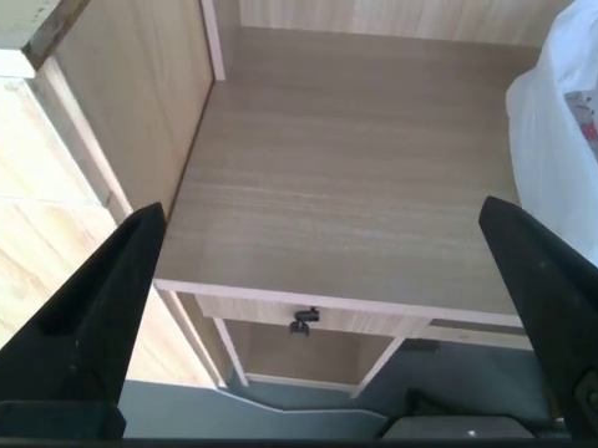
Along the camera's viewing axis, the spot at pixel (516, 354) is 1.113 m out.
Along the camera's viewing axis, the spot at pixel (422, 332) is 0.532 m out.
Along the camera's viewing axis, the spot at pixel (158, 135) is 0.423 m out.
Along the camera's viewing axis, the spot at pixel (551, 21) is 0.646 m out.
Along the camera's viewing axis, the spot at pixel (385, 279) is 0.436 m out.
